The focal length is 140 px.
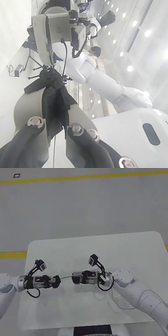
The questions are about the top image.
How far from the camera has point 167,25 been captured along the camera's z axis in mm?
5292

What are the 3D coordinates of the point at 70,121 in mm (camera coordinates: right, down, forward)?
(-10, 26, 96)

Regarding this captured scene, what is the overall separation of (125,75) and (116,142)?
624.3 cm

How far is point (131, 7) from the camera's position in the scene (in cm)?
646.0

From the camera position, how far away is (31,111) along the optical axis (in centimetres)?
10.1

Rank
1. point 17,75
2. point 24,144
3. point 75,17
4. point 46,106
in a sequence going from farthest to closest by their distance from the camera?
point 17,75 > point 75,17 > point 46,106 > point 24,144

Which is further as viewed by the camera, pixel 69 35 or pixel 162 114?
pixel 162 114

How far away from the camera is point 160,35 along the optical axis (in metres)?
5.444

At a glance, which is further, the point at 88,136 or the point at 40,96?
the point at 40,96

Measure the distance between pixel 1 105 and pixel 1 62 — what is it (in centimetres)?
174.2

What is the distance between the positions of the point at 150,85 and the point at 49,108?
5933 mm

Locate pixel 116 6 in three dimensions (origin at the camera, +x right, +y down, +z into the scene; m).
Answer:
(1.338, -3.434, 7.053)

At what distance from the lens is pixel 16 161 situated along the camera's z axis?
6.3 cm

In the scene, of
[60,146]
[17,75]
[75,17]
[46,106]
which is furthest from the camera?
[17,75]

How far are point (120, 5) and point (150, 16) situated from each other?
1729 mm

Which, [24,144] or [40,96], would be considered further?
[40,96]

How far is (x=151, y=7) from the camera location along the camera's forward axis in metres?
5.833

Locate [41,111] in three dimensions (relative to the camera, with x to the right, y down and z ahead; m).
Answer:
(-0.032, 0.020, 0.100)

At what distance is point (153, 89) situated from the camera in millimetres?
5491

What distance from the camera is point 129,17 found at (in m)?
6.517

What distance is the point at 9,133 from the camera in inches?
14.50

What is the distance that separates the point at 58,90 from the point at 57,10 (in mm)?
183

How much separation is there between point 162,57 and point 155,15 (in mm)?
1579
